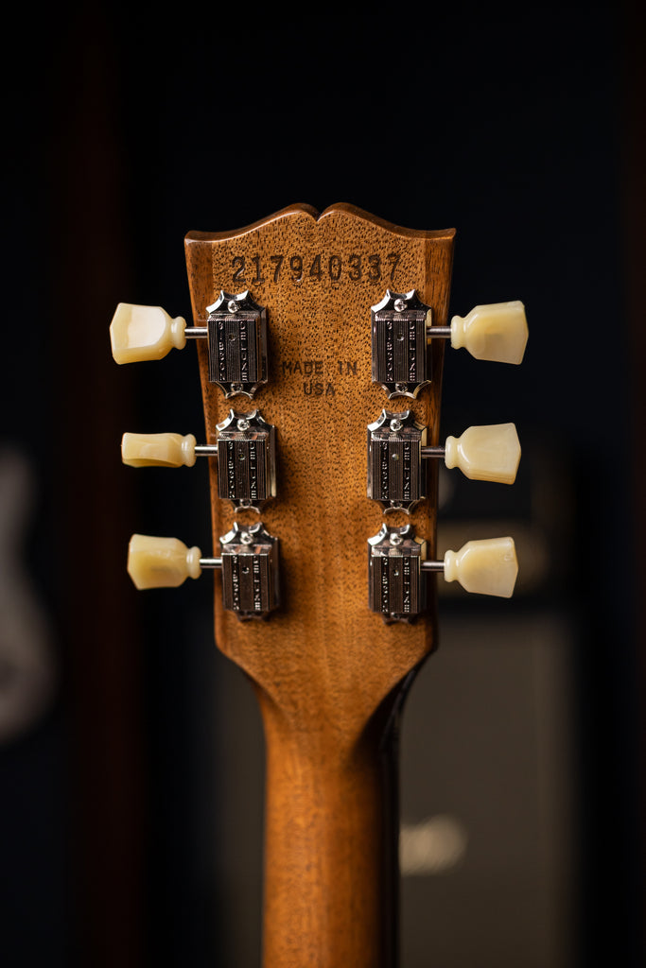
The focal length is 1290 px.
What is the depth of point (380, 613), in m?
0.42
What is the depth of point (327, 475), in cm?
41.7
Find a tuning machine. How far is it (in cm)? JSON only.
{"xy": [218, 330], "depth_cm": 39.7}
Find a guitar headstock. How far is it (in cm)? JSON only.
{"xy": [319, 448], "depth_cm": 41.6}
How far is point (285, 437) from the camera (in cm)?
41.5
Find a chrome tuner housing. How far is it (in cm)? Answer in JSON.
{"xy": [400, 344], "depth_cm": 39.1}
